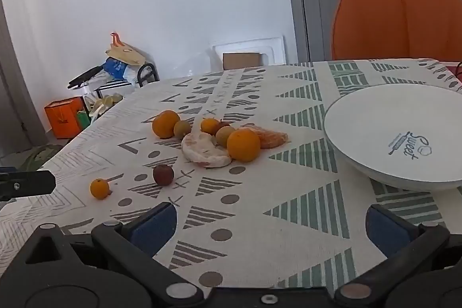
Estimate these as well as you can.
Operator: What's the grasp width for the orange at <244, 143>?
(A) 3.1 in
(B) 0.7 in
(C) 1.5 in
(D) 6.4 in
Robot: (C) 1.5 in
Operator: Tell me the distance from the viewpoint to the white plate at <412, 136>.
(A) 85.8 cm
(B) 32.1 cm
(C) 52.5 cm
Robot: (B) 32.1 cm
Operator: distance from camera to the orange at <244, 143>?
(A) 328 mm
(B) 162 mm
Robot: (A) 328 mm
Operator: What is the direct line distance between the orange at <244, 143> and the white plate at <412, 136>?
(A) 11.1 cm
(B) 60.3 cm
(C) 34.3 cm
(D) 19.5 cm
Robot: (D) 19.5 cm
